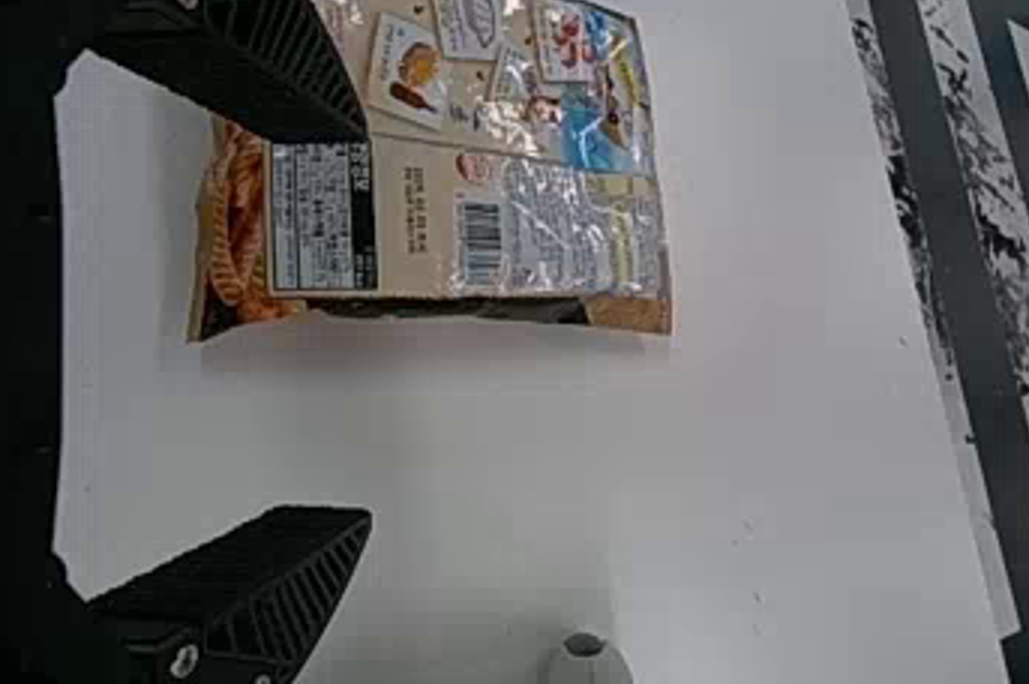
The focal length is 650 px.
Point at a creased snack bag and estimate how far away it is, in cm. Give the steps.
Position in the image: (478, 214)
Edges: (213, 153), (651, 145)
Apparent size = √((651 - 213)² + (153 - 145)²) = 438 px
Actual size ≈ 19.5 cm
Depth = focal length × actual size / apparent size = 650 × 19.5 / 438 = 28.9 cm
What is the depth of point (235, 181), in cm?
23.1
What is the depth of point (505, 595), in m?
0.27
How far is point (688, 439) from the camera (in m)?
0.35
